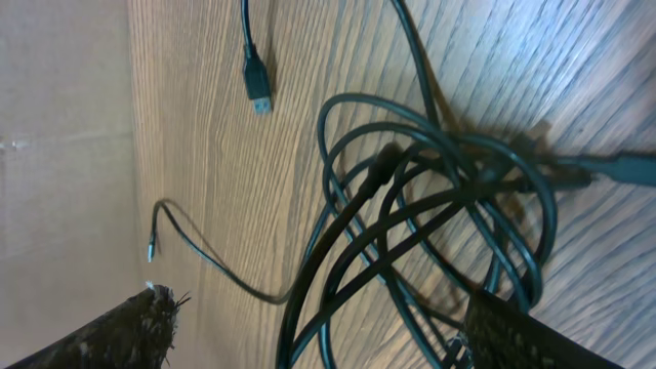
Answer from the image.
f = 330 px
quick q: the spot at (306, 235) under 300mm from the cam?
yes
what is distance between the spot at (433, 328) and the spot at (549, 76)
I need it in millimetres. Answer in a sentence.
The 3D distance between the spot at (433, 328) and the spot at (549, 76) comes to 156mm.
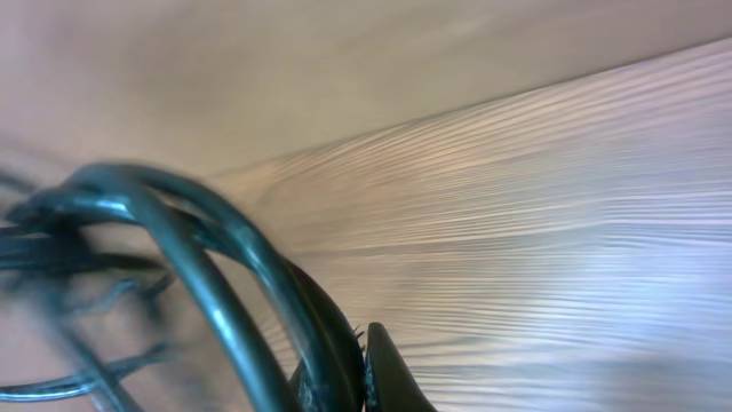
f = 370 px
quick q: the spot at (675, 321) under 190mm from the cam?
no
what is distance between the spot at (381, 123) and the spot at (365, 295)
I need it in millimetres. Answer in a sentence.
The 3D distance between the spot at (381, 123) and the spot at (365, 295) comes to 225mm.
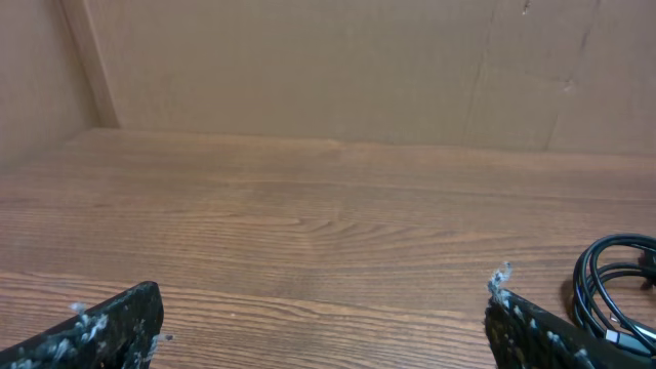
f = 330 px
quick q: the spot at (77, 339) under 98mm from the cam?
yes
what is distance between the spot at (18, 171) and the spot at (77, 339)
I need it in millimetres. Answer in a sentence.
The 3D distance between the spot at (18, 171) and the spot at (77, 339) comes to 623mm.
